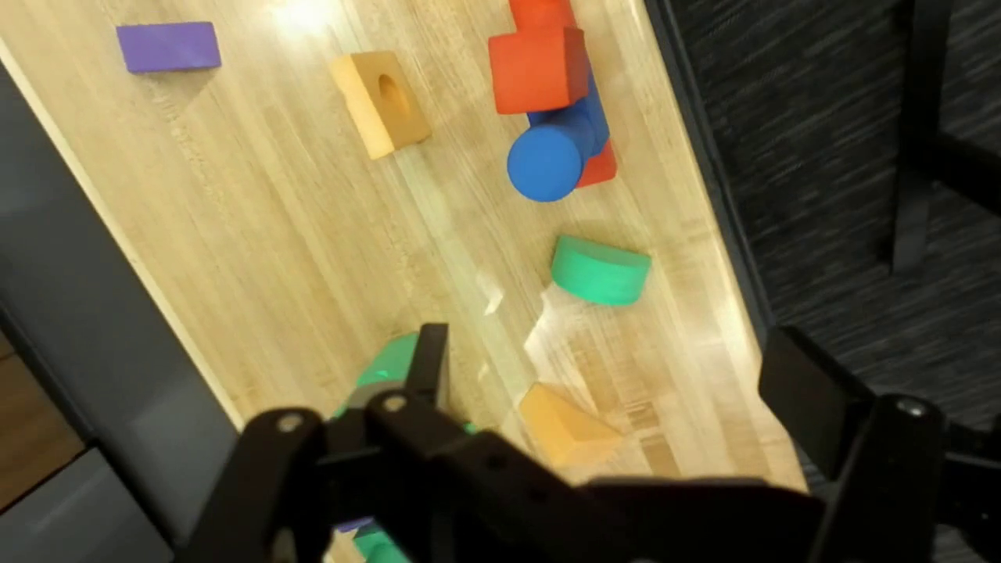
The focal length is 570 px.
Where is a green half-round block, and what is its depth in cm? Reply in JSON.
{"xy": [599, 272], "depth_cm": 46.6}
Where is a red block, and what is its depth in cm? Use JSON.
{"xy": [599, 174], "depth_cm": 44.1}
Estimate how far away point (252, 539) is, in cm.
7.9
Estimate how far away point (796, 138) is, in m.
1.335
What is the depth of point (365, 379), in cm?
52.8
